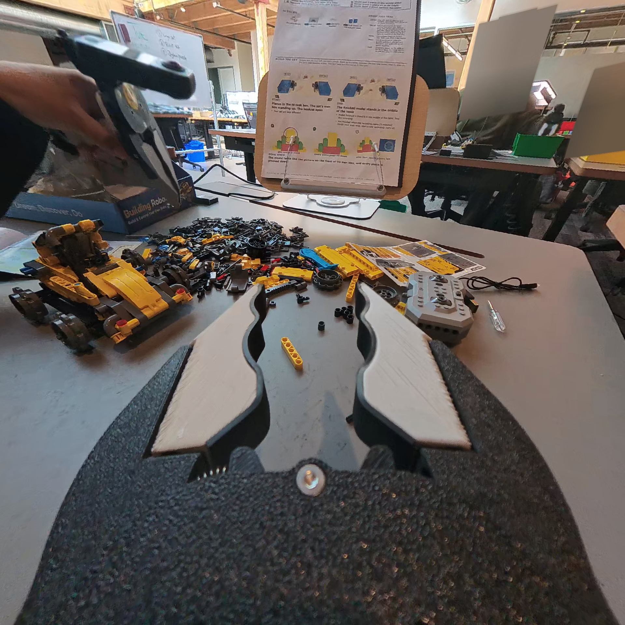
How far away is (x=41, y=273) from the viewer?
0.26 m

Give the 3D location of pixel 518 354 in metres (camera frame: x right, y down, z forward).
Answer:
(0.210, 0.042, 0.266)

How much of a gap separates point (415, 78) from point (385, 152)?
14.3cm

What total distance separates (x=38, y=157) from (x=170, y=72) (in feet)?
0.63

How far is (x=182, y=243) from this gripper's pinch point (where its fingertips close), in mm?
377

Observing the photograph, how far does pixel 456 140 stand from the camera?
1789 mm

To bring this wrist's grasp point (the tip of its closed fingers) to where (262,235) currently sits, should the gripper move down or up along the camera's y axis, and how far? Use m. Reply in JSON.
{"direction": "up", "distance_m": 0.121}

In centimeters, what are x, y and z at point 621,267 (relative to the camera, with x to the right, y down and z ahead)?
(226.2, -33.2, 191.7)

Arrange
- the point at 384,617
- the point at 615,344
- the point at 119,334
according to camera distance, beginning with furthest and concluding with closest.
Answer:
the point at 615,344 → the point at 119,334 → the point at 384,617

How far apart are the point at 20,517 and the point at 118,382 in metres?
0.09

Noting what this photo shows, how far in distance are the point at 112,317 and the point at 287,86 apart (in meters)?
0.56

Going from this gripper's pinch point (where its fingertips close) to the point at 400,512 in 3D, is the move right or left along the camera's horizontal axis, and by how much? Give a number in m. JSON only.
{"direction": "right", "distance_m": 0.016}

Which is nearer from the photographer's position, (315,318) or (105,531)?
(105,531)

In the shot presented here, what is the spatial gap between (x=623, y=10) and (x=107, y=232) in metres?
7.47

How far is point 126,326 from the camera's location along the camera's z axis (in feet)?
0.78

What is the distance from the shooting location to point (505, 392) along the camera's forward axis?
0.749 feet

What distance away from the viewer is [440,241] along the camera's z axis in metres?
0.51

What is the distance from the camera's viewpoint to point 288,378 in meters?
0.23

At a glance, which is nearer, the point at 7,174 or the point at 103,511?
the point at 103,511

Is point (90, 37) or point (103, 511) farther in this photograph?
point (90, 37)

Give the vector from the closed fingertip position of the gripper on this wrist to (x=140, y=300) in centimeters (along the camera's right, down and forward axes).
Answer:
(-16.6, 0.3, 10.1)

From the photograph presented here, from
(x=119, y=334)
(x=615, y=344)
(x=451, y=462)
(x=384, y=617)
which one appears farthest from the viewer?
(x=615, y=344)

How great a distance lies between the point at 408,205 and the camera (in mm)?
2700

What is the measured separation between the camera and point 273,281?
350 mm

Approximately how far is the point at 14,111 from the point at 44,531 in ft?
1.33

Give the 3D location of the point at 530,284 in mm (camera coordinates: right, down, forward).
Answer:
(303, -39, 364)

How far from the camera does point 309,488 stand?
0.05 m
